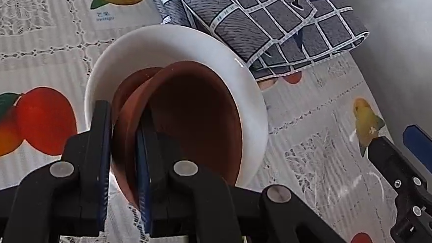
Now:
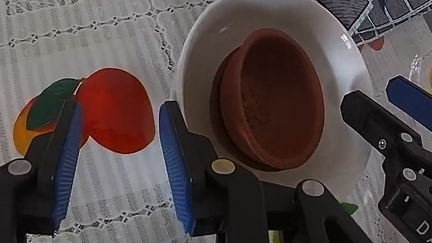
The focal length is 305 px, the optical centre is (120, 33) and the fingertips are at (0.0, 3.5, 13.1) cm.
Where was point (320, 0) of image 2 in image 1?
[222, 37]
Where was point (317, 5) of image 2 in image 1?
[218, 42]
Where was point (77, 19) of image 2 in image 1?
[22, 47]
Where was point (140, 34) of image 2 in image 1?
[71, 62]
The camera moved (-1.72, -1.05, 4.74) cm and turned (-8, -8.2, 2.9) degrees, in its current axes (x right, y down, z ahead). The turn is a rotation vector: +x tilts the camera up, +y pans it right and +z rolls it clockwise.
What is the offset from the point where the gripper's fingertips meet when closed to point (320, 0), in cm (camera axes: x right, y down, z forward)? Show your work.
Same point in image 1: (222, 37)
Lens distortion: too large to triangulate
Depth by eye ≈ 16.3 cm
Right of the camera ≈ 12.7 cm
Down from the camera ≈ -2.1 cm
Offset = (right, down, depth) − fingertips = (12.7, -2.1, 16.3) − (0.0, 3.5, 13.1) = (12.7, -5.6, 3.2) cm
Between the fingers? no
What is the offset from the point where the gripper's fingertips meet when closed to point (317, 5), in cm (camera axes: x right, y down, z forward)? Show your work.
Same point in image 1: (218, 42)
Lens distortion: too large to triangulate
Depth by eye ≈ 14.8 cm
Right of the camera ≈ 11.3 cm
Down from the camera ≈ -1.6 cm
Offset = (right, down, depth) − fingertips = (11.3, -1.6, 14.8) − (0.0, 3.5, 13.1) = (11.3, -5.1, 1.7) cm
Between the fingers? no
